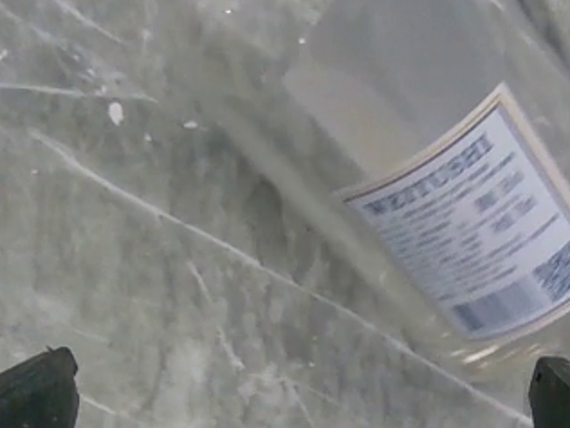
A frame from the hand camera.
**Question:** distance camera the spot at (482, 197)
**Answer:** Roughly 19 centimeters.

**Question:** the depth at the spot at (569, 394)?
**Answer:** 12 centimeters from the camera.

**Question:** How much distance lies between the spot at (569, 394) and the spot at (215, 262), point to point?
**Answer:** 20 centimeters

